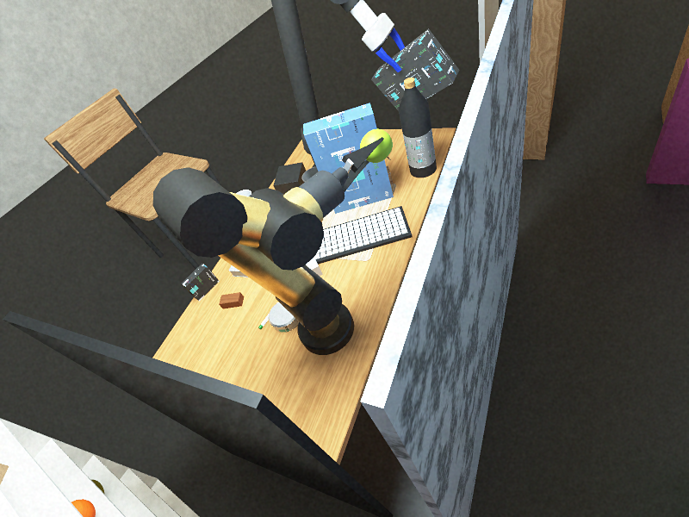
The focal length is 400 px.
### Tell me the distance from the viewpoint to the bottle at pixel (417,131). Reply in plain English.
In this image, the depth of the bottle at pixel (417,131) is roughly 1.187 m.

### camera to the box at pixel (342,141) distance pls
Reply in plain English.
From where the picture was taken, the box at pixel (342,141) is about 1.124 m away.

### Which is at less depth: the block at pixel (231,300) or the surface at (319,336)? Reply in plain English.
The nearer to the camera, of the block at pixel (231,300) and the surface at (319,336), is the surface at (319,336).

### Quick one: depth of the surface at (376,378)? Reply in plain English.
The surface at (376,378) appears at a camera distance of 0.335 m.

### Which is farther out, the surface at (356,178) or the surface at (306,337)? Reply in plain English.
Between the surface at (356,178) and the surface at (306,337), the more distant from the lens is the surface at (356,178).

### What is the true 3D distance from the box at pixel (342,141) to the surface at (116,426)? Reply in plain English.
Between the box at pixel (342,141) and the surface at (116,426), the distance is 1.568 m.

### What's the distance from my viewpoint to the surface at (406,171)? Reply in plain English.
In camera coordinates, the surface at (406,171) has a depth of 1.357 m.

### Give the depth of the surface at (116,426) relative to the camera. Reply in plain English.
By my estimate, the surface at (116,426) is 1.743 m from the camera.

